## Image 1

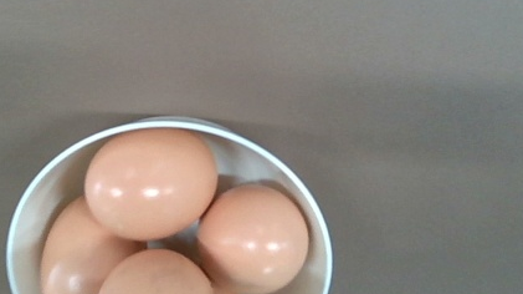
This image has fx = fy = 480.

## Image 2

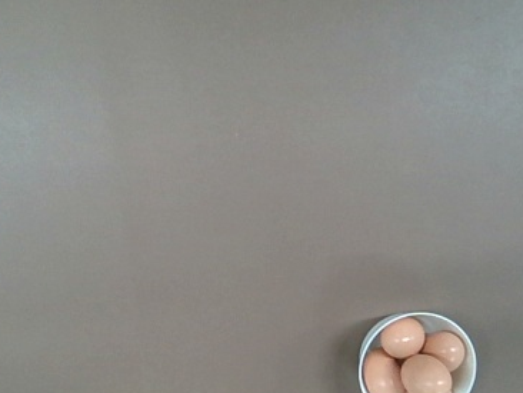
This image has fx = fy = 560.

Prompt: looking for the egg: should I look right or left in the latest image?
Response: right

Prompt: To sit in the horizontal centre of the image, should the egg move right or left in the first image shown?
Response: right

